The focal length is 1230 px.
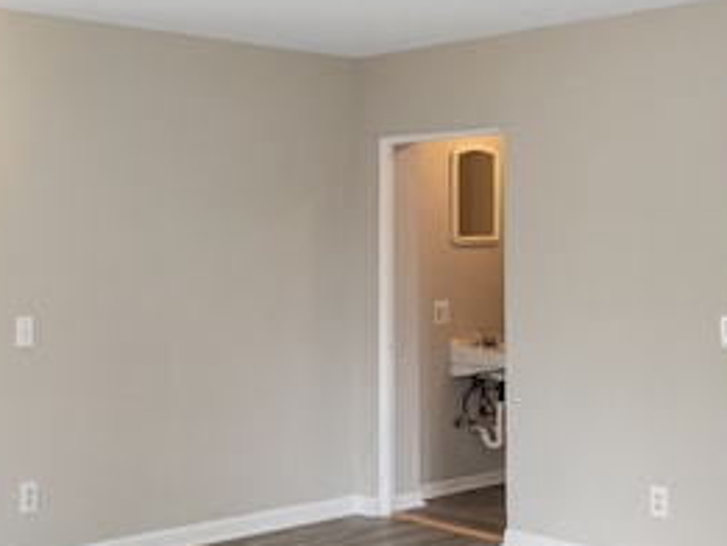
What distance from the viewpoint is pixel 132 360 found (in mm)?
5565

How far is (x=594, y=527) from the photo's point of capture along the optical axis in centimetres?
562

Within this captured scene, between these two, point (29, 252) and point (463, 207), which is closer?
point (29, 252)

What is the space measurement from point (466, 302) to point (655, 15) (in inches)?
93.2

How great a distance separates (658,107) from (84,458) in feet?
9.39

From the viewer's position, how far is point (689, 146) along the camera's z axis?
5.30m

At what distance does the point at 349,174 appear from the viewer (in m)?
6.59

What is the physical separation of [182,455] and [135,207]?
47.0 inches

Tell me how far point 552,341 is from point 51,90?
251 centimetres

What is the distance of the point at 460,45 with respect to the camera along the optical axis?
20.0ft

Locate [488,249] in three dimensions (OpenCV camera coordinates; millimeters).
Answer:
(719, -134, 7453)

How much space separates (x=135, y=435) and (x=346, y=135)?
2.01m

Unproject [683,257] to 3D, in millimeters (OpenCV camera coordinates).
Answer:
(1295, -56, 5320)

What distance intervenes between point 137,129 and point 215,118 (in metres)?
0.47

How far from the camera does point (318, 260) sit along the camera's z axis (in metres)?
6.42

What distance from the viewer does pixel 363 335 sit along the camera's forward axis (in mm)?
6601

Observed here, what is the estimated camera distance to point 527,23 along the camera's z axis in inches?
223

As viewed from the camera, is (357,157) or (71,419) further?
(357,157)

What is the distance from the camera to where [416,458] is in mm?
6826

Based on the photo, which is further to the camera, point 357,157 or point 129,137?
point 357,157

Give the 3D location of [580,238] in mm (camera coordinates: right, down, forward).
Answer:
(940, -148, 5653)
